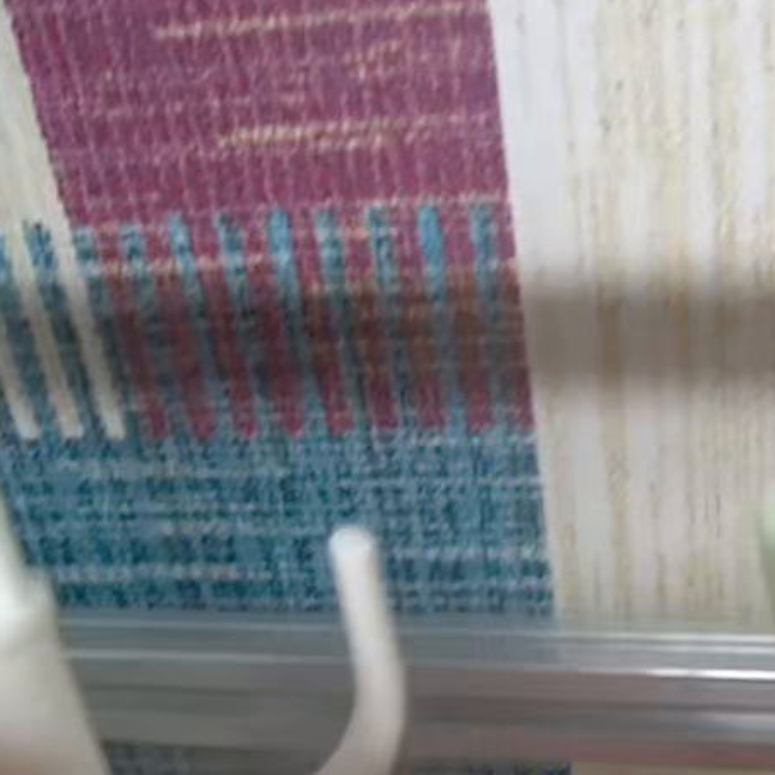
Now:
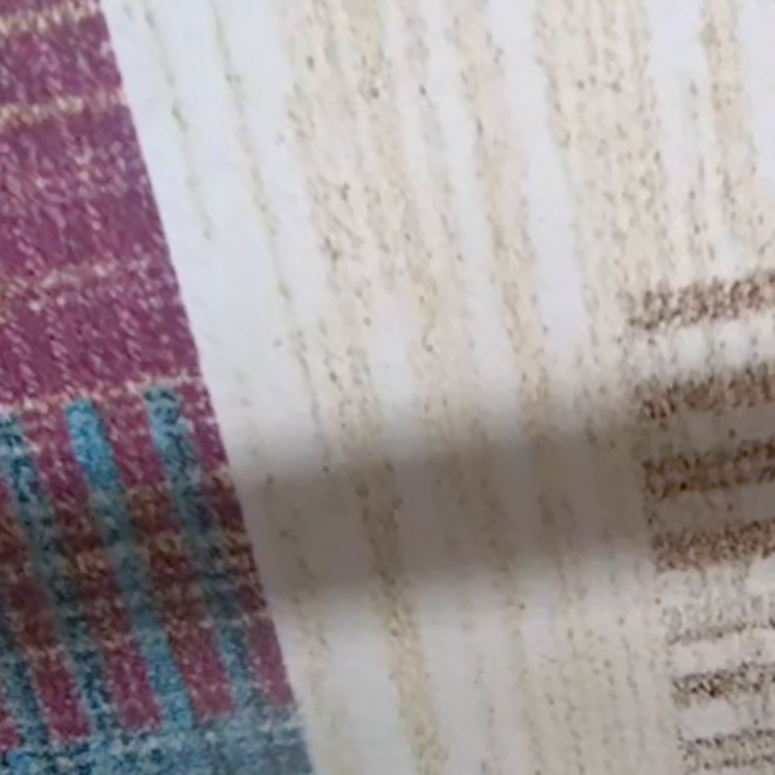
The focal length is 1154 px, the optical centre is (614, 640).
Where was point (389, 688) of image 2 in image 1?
[597, 423]
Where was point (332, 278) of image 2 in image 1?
[603, 141]
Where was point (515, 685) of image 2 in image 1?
[682, 432]
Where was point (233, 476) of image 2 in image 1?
[518, 266]
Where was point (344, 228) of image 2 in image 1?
[616, 109]
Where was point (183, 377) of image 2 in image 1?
[496, 196]
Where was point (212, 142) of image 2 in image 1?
[540, 42]
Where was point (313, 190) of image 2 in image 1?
[600, 82]
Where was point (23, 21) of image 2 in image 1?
out of view
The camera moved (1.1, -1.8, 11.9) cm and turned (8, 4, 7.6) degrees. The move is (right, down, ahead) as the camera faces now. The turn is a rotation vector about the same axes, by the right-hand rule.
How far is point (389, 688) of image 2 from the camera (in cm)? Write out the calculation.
Match in image 1: (597, 423)
Lens distortion: small, but non-square pixels can throw off triangulation
Depth by eye ≈ 23.3 cm
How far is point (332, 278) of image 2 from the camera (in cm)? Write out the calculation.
Match in image 1: (603, 141)
Lens distortion: small, but non-square pixels can throw off triangulation
Depth by eye ≈ 20.4 cm
